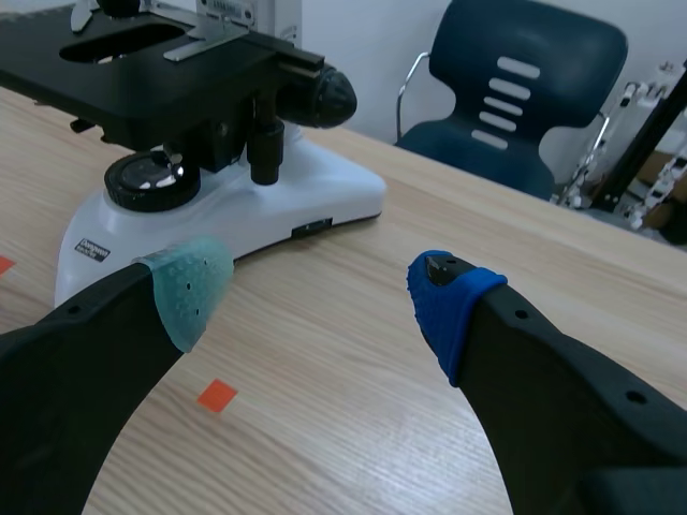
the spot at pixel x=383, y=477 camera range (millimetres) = 255
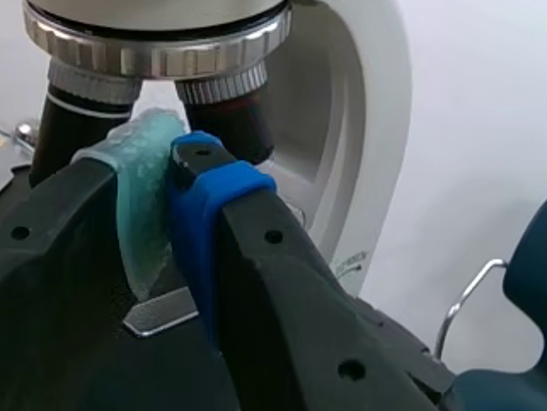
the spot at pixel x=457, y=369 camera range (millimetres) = 1201
